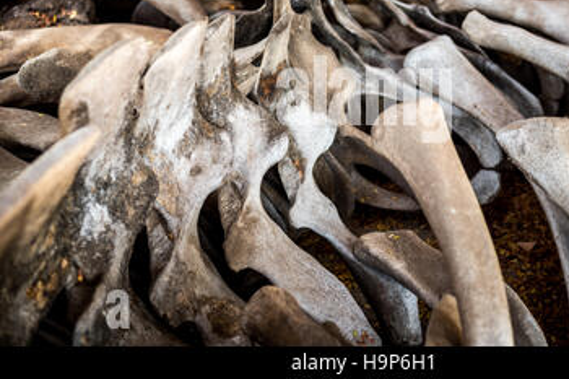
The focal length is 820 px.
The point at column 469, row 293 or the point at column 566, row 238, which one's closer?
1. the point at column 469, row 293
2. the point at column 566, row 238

1

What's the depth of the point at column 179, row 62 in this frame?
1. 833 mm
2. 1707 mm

1

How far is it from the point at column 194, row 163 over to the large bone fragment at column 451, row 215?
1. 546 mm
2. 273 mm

2

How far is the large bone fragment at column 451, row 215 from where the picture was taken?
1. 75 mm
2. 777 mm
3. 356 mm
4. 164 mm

2

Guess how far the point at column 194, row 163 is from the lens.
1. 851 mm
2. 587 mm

1

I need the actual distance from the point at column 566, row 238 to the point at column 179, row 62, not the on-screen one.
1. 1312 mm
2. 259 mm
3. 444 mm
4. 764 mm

3

